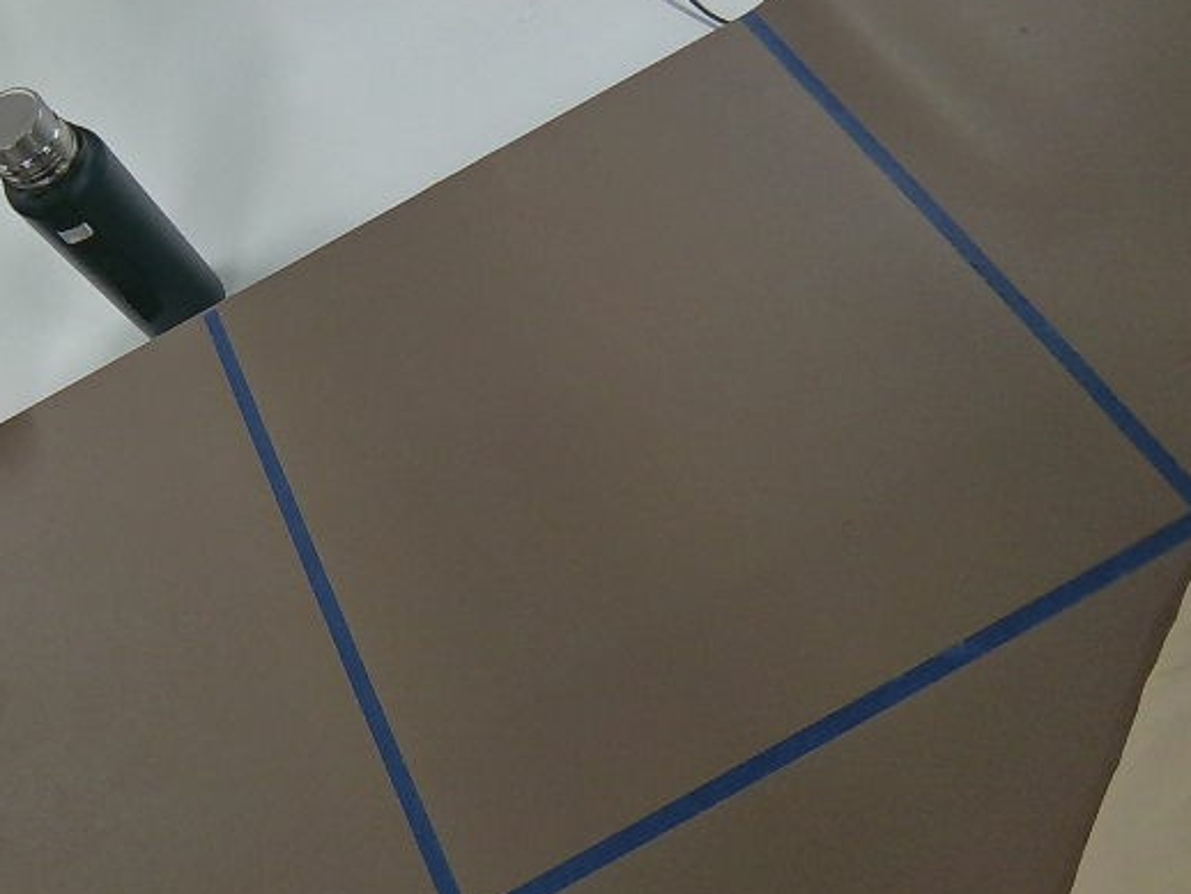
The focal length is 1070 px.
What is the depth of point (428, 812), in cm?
52.6
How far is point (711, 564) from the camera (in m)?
0.55
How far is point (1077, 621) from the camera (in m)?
0.49
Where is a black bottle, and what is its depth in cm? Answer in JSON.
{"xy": [67, 182], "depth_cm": 65.7}
